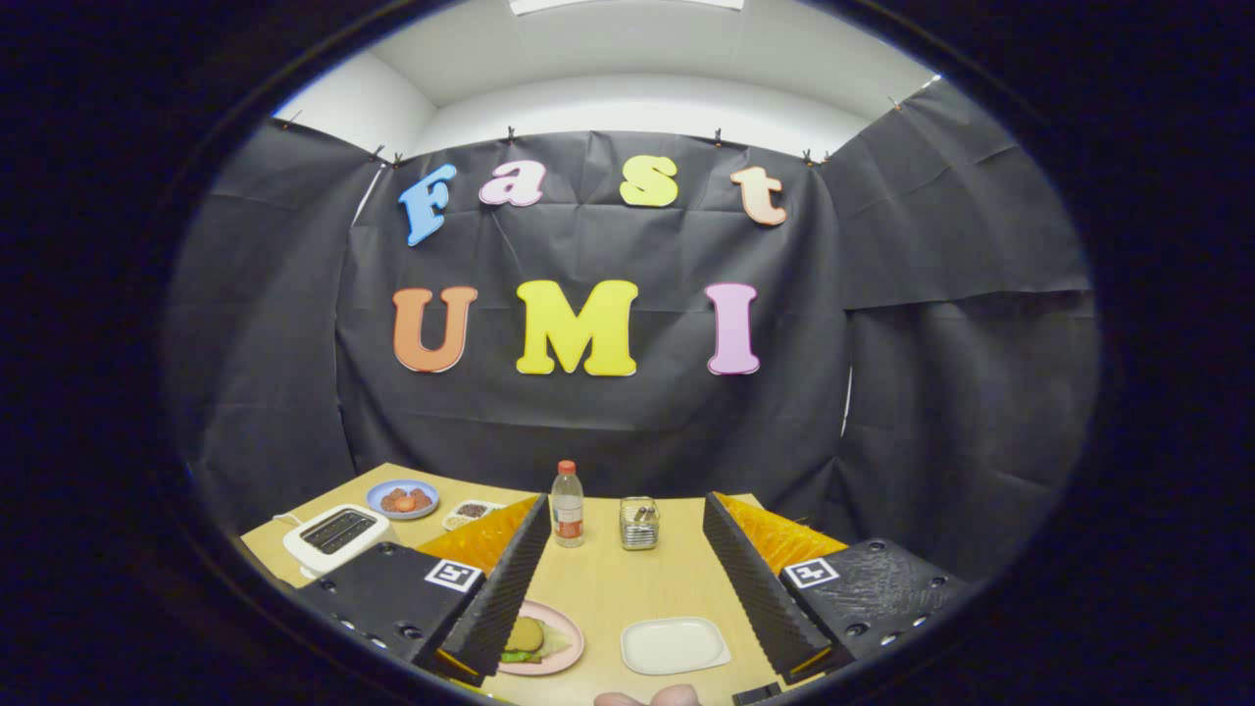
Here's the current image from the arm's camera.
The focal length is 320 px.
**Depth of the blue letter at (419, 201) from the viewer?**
Roughly 84.1 cm from the viewpoint.

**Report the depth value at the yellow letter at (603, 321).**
Close to 93.2 cm.

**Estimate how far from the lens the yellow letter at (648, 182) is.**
Maybe 93.4 cm.

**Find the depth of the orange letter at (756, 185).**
That's 93.7 cm.

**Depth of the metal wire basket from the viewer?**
The camera is 56.2 cm from the metal wire basket.

